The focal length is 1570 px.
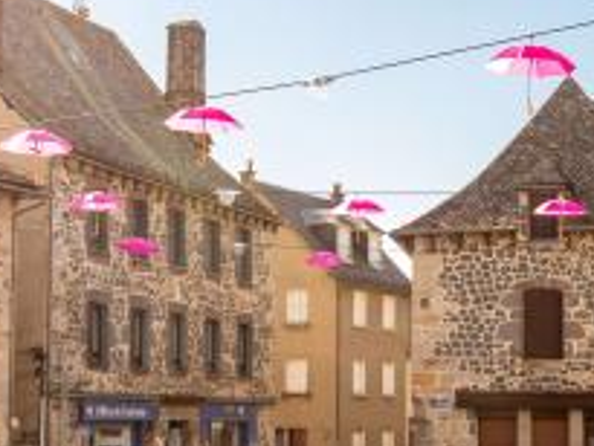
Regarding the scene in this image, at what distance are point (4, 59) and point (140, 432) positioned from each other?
387 inches

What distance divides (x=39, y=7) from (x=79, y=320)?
33.2 ft

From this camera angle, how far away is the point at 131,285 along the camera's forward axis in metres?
39.2

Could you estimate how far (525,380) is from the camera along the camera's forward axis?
37.9 meters

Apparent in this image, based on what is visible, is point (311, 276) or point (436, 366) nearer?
point (436, 366)

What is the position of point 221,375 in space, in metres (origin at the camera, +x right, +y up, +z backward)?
(-2.13, -4.32, -44.31)

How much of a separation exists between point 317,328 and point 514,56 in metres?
35.8

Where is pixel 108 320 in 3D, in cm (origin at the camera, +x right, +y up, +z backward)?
(-452, -235, -3785)

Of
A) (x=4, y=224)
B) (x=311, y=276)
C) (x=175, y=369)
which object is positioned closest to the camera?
(x=4, y=224)

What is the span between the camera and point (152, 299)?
40.2 metres

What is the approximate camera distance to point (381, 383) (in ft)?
178

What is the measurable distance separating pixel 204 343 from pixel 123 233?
5.83 m

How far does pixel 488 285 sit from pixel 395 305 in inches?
680

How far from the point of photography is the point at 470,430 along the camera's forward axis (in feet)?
125

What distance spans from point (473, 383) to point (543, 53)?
22.3 meters

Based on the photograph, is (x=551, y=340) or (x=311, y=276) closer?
(x=551, y=340)

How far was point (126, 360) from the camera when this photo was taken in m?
38.5

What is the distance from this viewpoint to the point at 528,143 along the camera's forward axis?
131ft

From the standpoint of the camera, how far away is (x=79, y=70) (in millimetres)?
41564

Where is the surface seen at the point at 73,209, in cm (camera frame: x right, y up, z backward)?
(-507, 28, -3606)

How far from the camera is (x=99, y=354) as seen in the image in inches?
1473

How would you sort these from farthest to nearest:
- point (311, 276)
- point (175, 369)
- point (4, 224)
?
point (311, 276) → point (175, 369) → point (4, 224)

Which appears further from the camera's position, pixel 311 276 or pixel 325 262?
pixel 311 276
